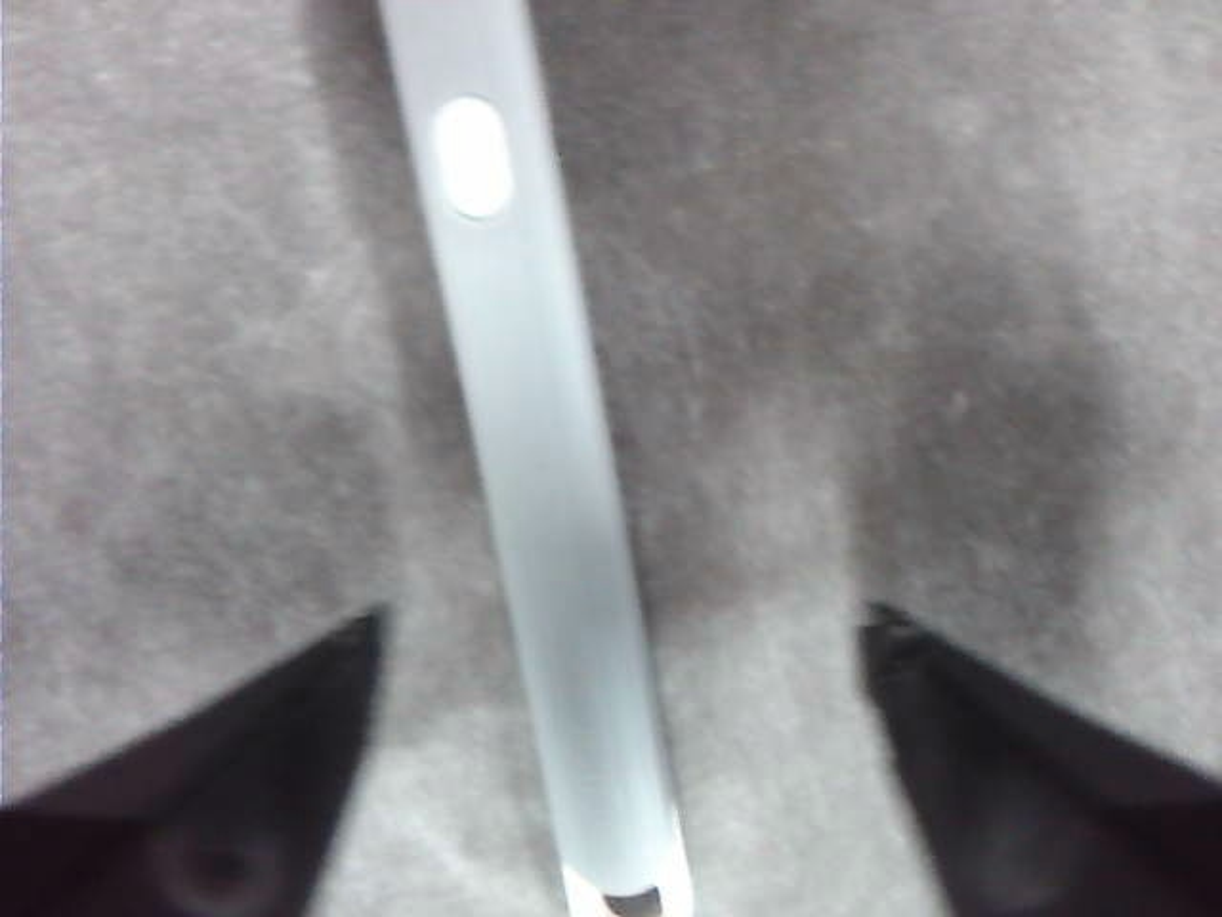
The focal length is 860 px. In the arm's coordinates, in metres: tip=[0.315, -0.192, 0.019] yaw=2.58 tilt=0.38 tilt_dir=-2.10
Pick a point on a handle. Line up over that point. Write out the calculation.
Handle: pixel (545, 499)
Where the gripper would land: (624, 635)
Gap right in the picture ≈ -0.011 m
Gap up in the picture ≈ 0.021 m
Picture right, in the arm's axes = (cos(yaw), sin(yaw)) = (cos(2.58), sin(2.58)) = (-0.846, 0.533)
Picture up, in the arm's axes = (-sin(yaw), cos(yaw)) = (-0.533, -0.846)
Move = gap right × picture right + gap up × picture up = -0.011 × (-0.846, 0.533) + 0.021 × (-0.533, -0.846) = (-0.002, -0.024) m
Target = tip + move = (0.315, -0.192) + (-0.002, -0.024) = (0.313, -0.216) m
Length of the move = √((-0.002)² + (-0.024)²) = 0.024 m
Lined up before the move (within 0.02 m)? 0.024 ≥ 0.02, so no
